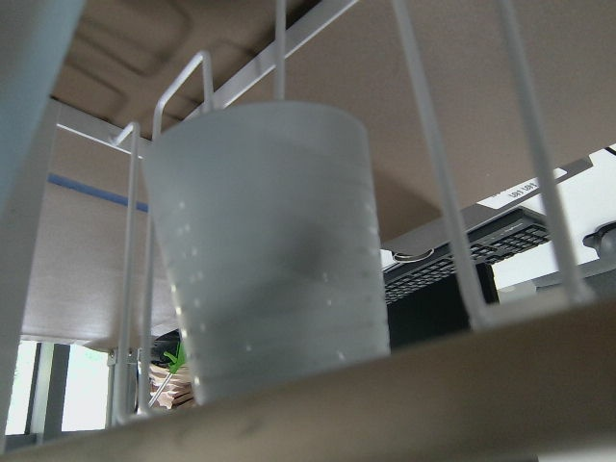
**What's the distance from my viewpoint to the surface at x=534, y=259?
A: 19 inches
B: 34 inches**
B: 34 inches

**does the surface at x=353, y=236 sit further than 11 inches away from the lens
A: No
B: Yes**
A: No

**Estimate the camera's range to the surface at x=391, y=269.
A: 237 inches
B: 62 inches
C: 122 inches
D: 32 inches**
D: 32 inches

